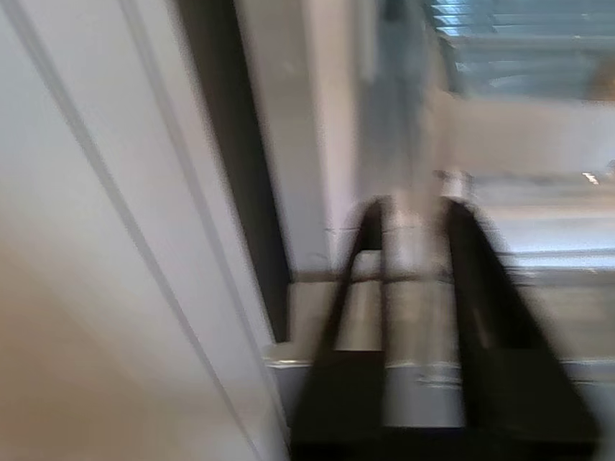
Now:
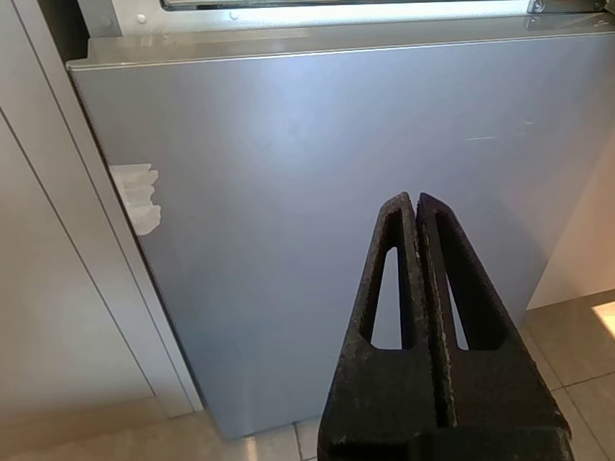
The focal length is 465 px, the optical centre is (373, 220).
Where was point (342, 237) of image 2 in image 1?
out of view
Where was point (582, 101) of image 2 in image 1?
out of view
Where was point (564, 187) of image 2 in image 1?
out of view
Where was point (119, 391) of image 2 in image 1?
out of view
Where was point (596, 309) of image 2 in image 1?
out of view
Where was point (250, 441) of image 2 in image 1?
out of view
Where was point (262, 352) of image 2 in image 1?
out of view
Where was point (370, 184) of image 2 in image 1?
out of view
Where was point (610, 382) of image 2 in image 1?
out of view
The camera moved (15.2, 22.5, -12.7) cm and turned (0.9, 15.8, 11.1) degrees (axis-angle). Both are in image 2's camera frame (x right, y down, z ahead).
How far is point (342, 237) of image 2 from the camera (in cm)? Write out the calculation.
Match in image 1: out of view, so can't triangulate
Estimated depth ≈ 58.1 cm
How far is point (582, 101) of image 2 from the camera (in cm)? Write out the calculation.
Match in image 1: out of view, so can't triangulate
Estimated depth ≈ 54.0 cm
